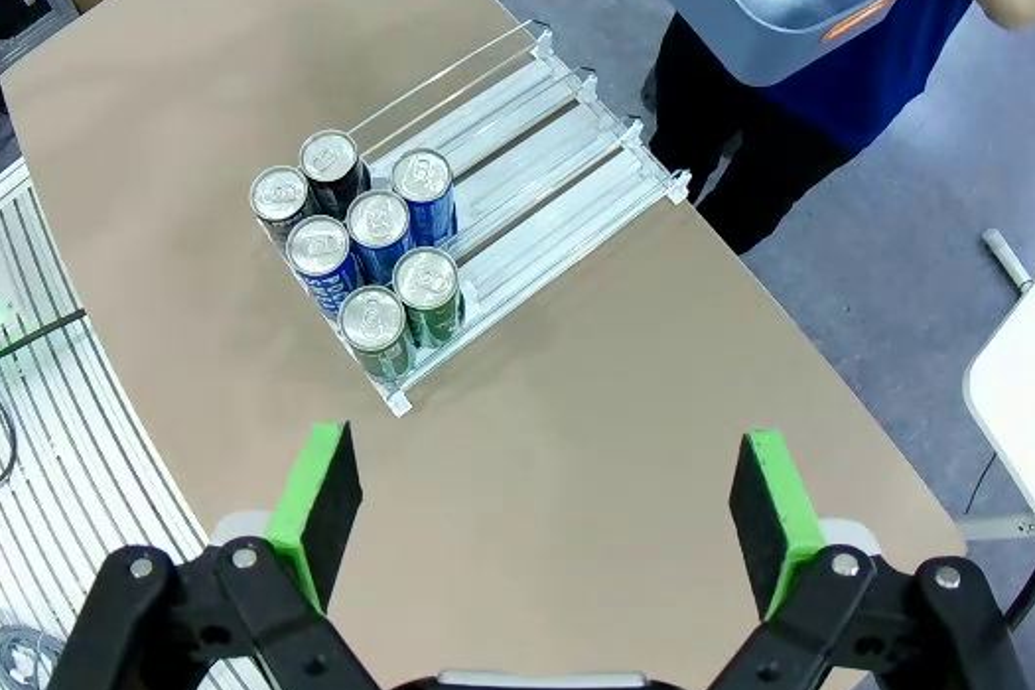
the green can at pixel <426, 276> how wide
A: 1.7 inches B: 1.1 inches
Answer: A
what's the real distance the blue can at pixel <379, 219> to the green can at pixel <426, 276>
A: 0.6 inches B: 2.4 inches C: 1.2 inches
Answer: B
